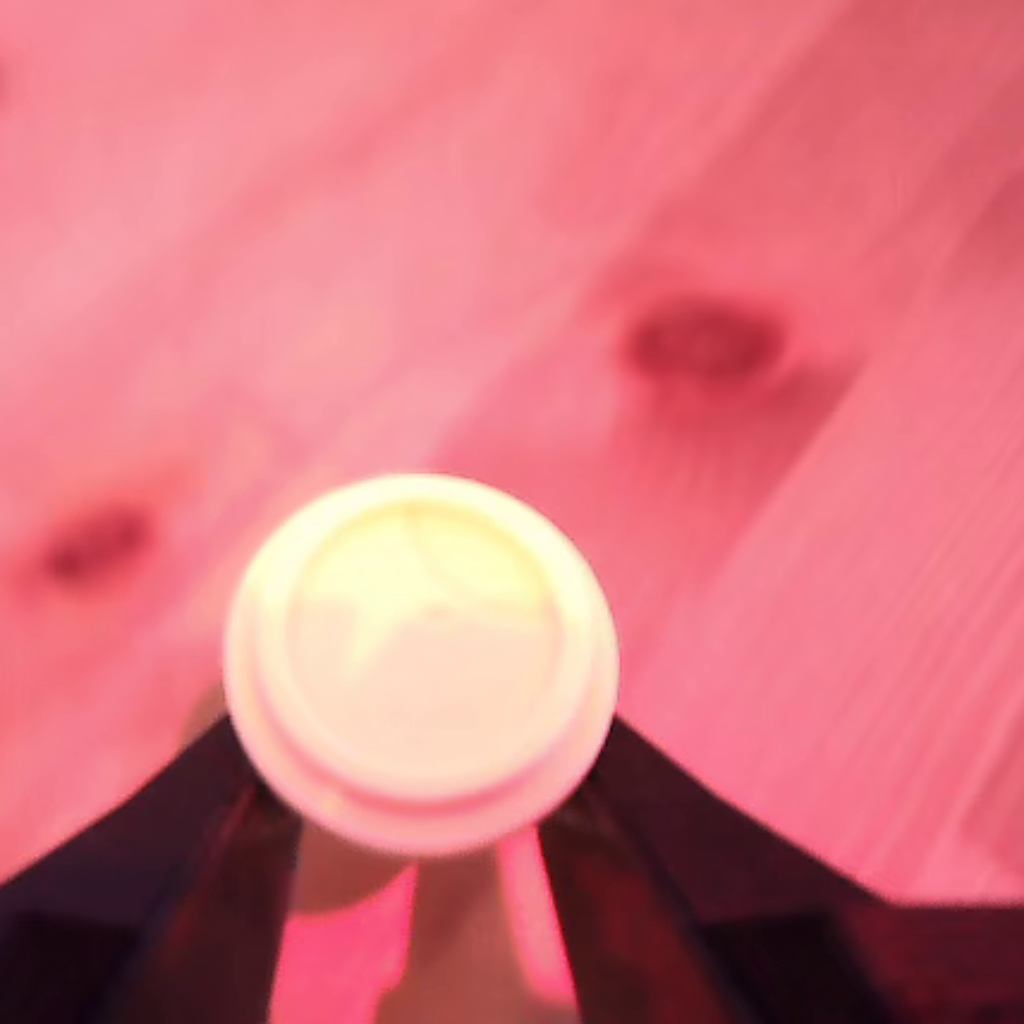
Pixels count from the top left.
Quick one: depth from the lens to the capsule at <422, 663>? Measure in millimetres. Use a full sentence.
The capsule at <422, 663> appears at a camera distance of 94 mm.
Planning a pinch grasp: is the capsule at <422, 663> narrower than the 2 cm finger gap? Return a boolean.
false
